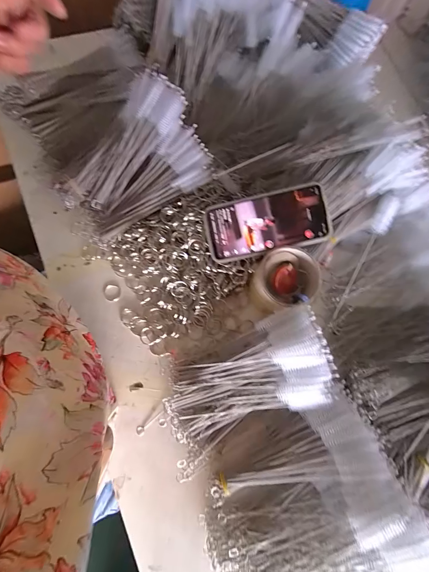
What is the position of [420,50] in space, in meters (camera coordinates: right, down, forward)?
(0.425, -0.487, 0.539)

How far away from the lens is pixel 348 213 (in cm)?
36.6

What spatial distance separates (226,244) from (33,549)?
32.1 cm

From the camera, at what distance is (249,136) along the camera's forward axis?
41.8 centimetres

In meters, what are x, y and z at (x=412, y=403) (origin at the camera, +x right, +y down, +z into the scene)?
(0.265, 0.157, 0.349)

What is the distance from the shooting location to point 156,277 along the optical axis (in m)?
0.40

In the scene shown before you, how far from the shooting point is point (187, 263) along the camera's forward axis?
391 mm

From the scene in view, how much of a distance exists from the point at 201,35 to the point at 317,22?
19.0 cm

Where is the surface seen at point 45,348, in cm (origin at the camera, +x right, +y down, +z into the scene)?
(-14.7, 5.4, 22.7)

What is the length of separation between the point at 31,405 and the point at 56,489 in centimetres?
5.5

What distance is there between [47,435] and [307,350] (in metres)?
0.25

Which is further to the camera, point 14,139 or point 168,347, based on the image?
point 14,139

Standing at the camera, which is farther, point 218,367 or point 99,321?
point 99,321

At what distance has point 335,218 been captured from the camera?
368 mm

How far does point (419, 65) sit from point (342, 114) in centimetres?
38.4

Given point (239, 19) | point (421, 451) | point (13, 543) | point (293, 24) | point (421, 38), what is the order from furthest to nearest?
1. point (421, 38)
2. point (239, 19)
3. point (293, 24)
4. point (421, 451)
5. point (13, 543)

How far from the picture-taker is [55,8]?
22.5 centimetres

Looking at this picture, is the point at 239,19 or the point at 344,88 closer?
the point at 344,88

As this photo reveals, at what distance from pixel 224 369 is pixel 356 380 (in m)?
0.19

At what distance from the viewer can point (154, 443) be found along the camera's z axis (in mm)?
355

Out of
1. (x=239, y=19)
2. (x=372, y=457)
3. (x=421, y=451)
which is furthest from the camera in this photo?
(x=239, y=19)

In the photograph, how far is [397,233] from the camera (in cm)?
39.7

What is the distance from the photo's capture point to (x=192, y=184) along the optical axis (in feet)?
1.30
